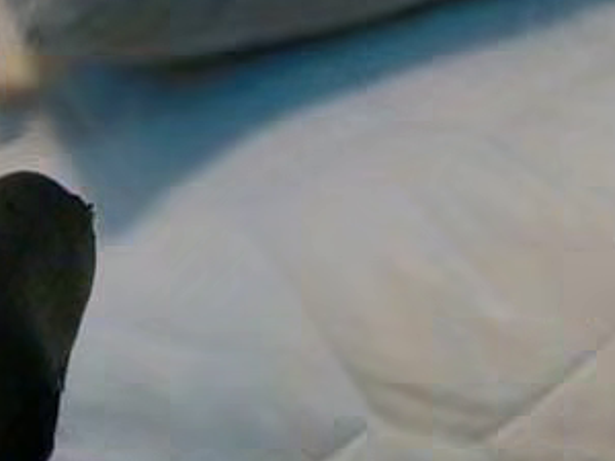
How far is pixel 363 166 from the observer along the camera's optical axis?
0.31 metres

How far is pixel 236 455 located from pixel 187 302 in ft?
0.17

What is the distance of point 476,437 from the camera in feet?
0.88

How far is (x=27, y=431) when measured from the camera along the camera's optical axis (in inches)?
3.13

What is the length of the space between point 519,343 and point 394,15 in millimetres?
167

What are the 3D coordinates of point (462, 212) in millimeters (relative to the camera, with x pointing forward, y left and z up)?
(296, -55, 7)

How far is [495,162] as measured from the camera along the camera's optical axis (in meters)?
0.31

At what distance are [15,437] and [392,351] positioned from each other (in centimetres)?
20.6

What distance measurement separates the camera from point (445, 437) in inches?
10.55

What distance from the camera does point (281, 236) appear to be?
29.3 cm

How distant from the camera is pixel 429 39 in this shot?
356 millimetres

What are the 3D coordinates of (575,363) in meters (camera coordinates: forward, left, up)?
(0.270, -0.085, -0.042)

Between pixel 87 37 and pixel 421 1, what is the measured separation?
154 mm

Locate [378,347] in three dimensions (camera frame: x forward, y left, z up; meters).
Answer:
(0.275, -0.023, -0.037)

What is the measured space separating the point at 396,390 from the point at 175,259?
87mm

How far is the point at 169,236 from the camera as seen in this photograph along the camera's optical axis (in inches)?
11.66

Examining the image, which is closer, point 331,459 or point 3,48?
point 331,459

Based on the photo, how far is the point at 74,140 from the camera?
1.077ft

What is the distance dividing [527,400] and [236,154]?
136 mm
